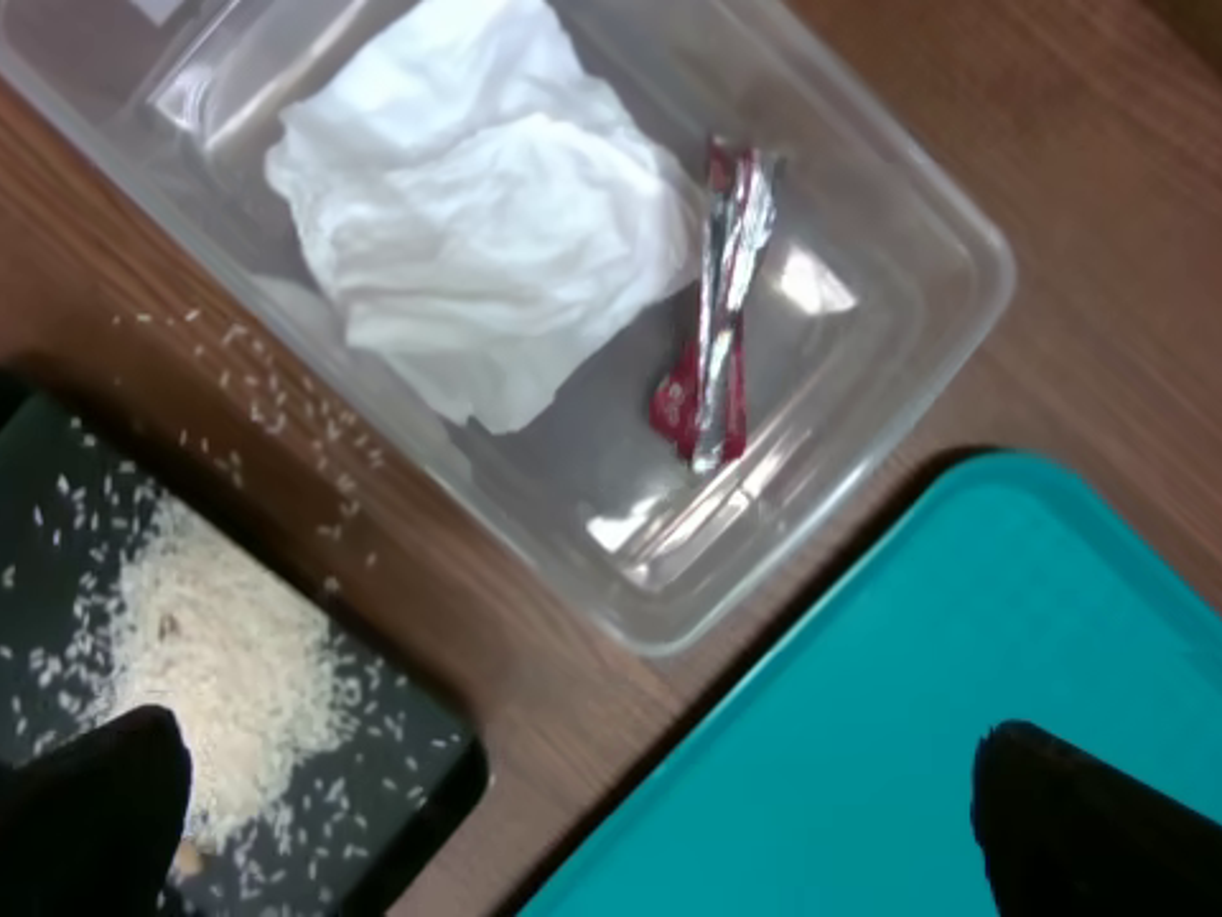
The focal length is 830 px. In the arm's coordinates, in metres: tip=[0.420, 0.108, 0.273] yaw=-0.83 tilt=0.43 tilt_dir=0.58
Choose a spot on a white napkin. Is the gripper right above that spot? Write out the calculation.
White napkin: at (477, 187)
Going straight down, the gripper lands at: (541, 516)
Gap right in the picture ~ -0.027 m
Gap up in the picture ~ 0.134 m
Picture right, in the arm's axes = (cos(yaw), sin(yaw)) = (cos(-0.83), sin(-0.83)) = (0.675, -0.738)
Picture up, in the arm's axes = (-sin(yaw), cos(yaw)) = (0.738, 0.675)
Move = gap right * picture right + gap up * picture up = -0.027 * (0.675, -0.738) + 0.134 * (0.738, 0.675) = (0.081, 0.110) m
Target = tip + move = (0.420, 0.108) + (0.081, 0.110) = (0.501, 0.218) m
Distance to move = sqrt(0.081**2 + 0.110**2) = 0.137 m
Lined up (within 0.02 m)? 0.137 >= 0.02, so no
